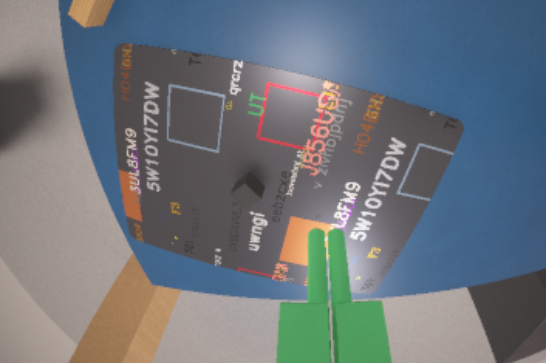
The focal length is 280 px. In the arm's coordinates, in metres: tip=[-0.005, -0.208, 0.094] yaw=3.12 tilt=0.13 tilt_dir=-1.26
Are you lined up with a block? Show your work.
Block: at (248, 190)
Going straight down, the gripper lands at: (324, 135)
Gap right in the image ≈ -0.070 m
Gap up in the image ≈ -0.049 m
Image right, in the arm's axes = (cos(yaw), sin(yaw)) = (cos(3.12), sin(3.12)) = (-1.000, 0.022)
Image up, in the arm's axes = (-sin(yaw), cos(yaw)) = (-0.022, -1.000)
Move = gap right × image right + gap up × image up = -0.070 × (-1.000, 0.022) + (-0.049) × (-0.022, -1.000) = (0.071, 0.047) m
Target = tip + move = (-0.005, -0.208) + (0.071, 0.047) = (0.066, -0.161) m
Distance to move = √(0.071² + 0.047²) = 0.085 m
Lined up (within 0.02 m)? 0.085 ≥ 0.02, so no
